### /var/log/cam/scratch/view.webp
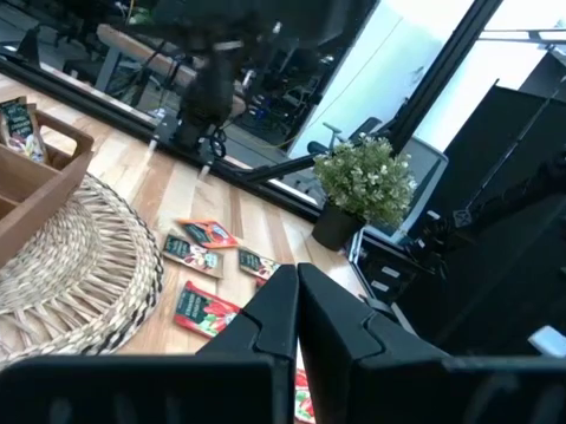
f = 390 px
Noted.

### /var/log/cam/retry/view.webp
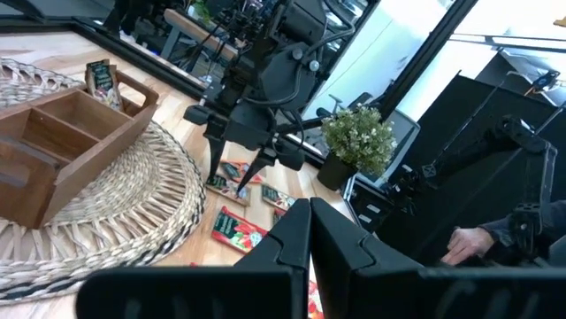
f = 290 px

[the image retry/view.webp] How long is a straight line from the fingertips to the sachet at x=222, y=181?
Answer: 37.3 cm.
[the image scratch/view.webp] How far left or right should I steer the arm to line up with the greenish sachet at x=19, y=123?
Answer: Left: 24.8 cm.
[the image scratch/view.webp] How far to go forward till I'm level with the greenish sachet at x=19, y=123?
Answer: 28.1 cm.
